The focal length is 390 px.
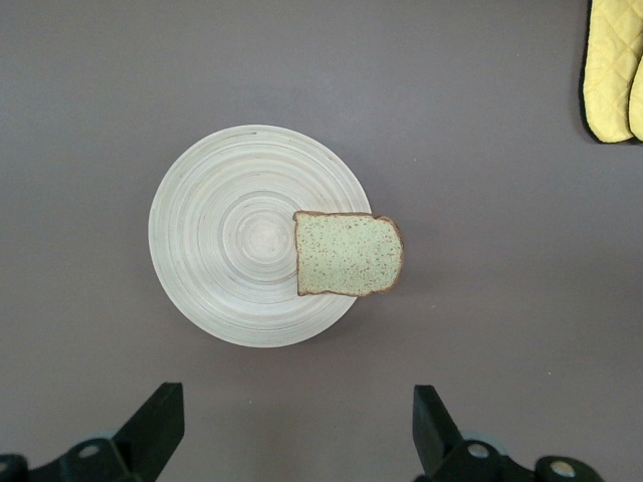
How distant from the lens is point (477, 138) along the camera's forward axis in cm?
52.9

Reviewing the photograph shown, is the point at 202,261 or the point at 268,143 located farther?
the point at 202,261

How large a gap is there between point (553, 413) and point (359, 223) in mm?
434

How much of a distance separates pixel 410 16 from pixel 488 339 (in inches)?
18.30

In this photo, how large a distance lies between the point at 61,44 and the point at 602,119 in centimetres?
71.9

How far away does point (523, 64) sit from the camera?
0.514 meters

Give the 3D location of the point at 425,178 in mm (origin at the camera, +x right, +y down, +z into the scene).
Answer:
(140, -93, 539)

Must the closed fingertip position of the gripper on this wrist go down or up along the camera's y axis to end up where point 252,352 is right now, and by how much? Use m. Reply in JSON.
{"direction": "down", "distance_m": 0.099}

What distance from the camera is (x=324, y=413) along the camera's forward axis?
23.53 inches

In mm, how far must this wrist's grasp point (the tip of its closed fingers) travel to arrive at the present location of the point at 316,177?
383

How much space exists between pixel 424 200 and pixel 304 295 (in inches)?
8.38

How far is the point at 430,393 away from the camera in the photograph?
143 millimetres

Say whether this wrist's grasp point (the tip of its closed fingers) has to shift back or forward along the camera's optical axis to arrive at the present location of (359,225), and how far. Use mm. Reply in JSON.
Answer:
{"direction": "forward", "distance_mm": 333}

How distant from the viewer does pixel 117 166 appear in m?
0.537

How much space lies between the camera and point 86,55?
512 millimetres

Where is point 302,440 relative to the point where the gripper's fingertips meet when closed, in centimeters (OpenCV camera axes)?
(-2.4, 24.2, 44.0)

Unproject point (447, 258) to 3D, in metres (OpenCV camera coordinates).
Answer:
(0.176, 0.019, 0.557)

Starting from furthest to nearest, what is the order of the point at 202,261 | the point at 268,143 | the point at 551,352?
the point at 551,352 → the point at 202,261 → the point at 268,143

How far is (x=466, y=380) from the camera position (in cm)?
58.7

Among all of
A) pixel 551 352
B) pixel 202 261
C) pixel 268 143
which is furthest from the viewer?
pixel 551 352

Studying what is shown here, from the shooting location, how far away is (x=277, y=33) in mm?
509

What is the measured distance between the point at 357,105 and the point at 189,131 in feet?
0.759

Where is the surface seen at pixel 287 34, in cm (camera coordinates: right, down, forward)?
(-4.8, -27.8, 50.9)

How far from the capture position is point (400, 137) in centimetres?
53.1

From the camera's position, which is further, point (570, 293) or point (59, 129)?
point (570, 293)

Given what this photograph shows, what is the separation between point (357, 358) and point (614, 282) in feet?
1.278

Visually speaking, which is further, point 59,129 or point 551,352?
point 551,352
